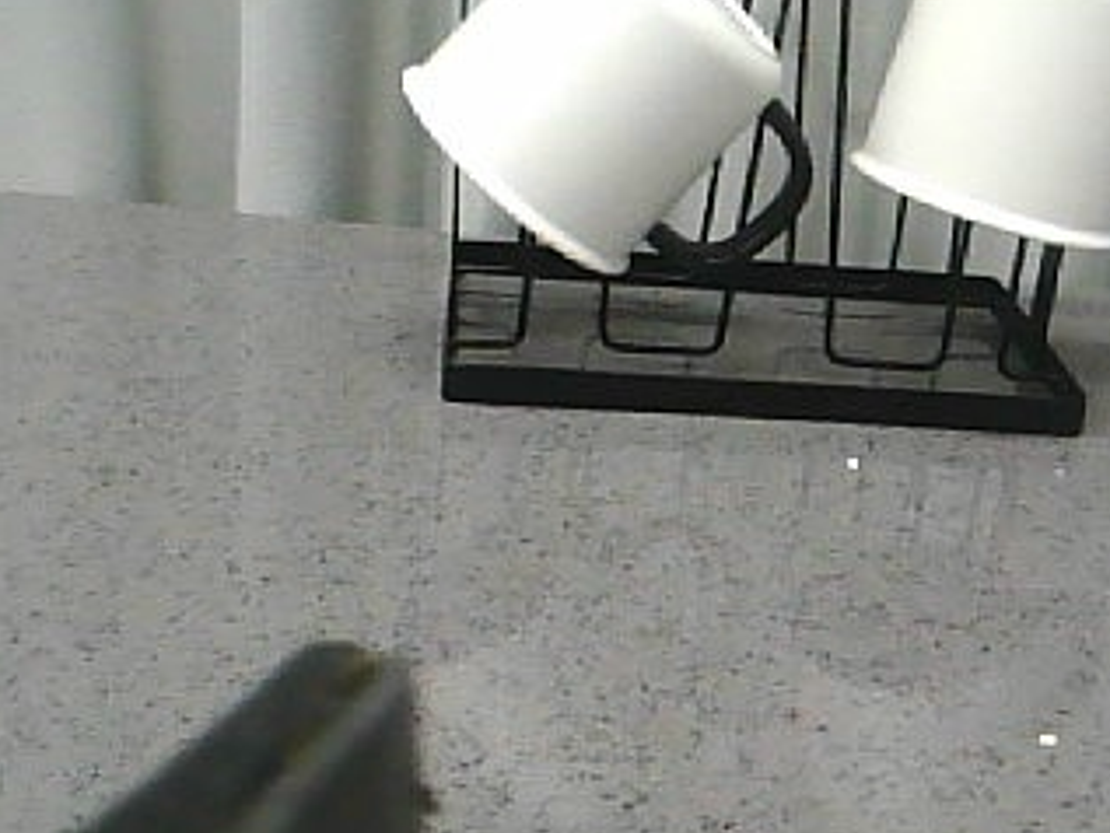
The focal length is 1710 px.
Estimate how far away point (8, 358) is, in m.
0.58
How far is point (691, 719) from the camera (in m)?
0.43
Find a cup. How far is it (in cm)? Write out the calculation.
Pixel: (607, 68)
Endpoints: (520, 221), (738, 3)
Size in pixels = √((738 − 520)² + (221 − 3)²) = 308 px
True size ≈ 9.6 cm
Depth = focal length × true size / size in pixels = 1710 × 9.6 / 308 = 53.3 cm
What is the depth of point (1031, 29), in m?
0.53
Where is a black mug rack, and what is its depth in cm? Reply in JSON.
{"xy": [810, 330], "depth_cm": 68.1}
